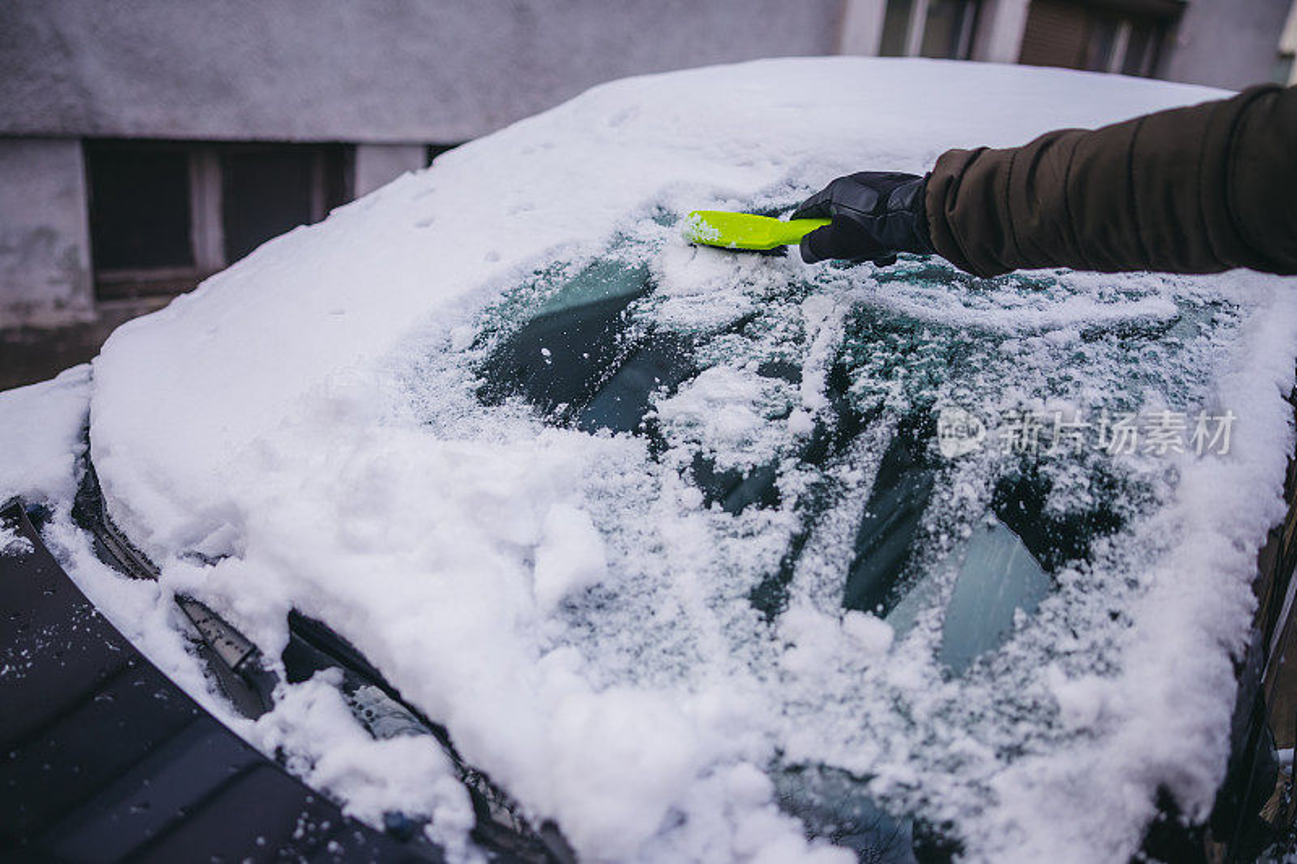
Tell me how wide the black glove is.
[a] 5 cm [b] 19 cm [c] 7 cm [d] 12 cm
[d] 12 cm
